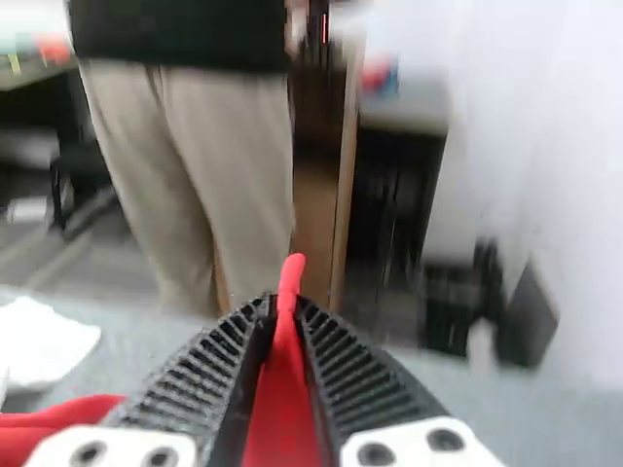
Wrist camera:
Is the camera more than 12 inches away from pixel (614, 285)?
yes
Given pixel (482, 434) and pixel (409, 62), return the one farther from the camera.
pixel (409, 62)
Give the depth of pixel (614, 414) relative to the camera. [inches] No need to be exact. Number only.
17
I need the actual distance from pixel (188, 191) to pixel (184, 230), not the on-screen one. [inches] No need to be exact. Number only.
3
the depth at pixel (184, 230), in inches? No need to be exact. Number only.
33
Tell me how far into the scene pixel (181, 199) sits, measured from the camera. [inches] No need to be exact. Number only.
31
